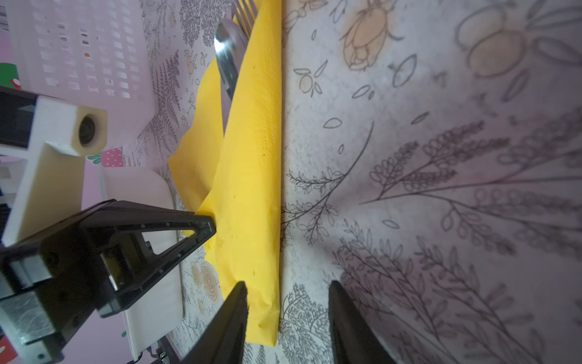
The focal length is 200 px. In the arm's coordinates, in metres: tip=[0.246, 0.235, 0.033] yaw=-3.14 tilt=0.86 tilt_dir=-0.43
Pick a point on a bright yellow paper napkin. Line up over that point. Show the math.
Bright yellow paper napkin: pixel (231, 170)
Spot straight below the gripper: (313, 274)
Gap right in the picture ≈ -0.051 m
Gap up in the picture ≈ 0.050 m
Picture right, in the arm's axes = (cos(yaw), sin(yaw)) = (cos(-3.14), sin(-3.14)) = (-1.000, -0.002)
Picture up, in the arm's axes = (-sin(yaw), cos(yaw)) = (0.002, -1.000)
Move = gap right * picture right + gap up * picture up = -0.051 * (-1.000, -0.002) + 0.050 * (0.002, -1.000) = (0.051, -0.050) m
Target = tip + move = (0.246, 0.235) + (0.051, -0.050) = (0.297, 0.185) m
Length of the move = sqrt(0.051^2 + (-0.050)^2) = 0.071 m
Lined up already (within 0.02 m)? 0.071 >= 0.02, so no
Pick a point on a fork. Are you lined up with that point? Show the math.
Fork: pixel (245, 14)
Spot straight below the gripper: (313, 274)
Gap right in the picture ≈ -0.045 m
Gap up in the picture ≈ 0.132 m
Picture right, in the arm's axes = (cos(yaw), sin(yaw)) = (cos(-3.14), sin(-3.14)) = (-1.000, -0.002)
Picture up, in the arm's axes = (-sin(yaw), cos(yaw)) = (0.002, -1.000)
Move = gap right * picture right + gap up * picture up = -0.045 * (-1.000, -0.002) + 0.132 * (0.002, -1.000) = (0.045, -0.132) m
Target = tip + move = (0.246, 0.235) + (0.045, -0.132) = (0.291, 0.103) m
Length of the move = sqrt(0.045^2 + (-0.132)^2) = 0.139 m
Lined up (within 0.02 m)? 0.139 >= 0.02, so no
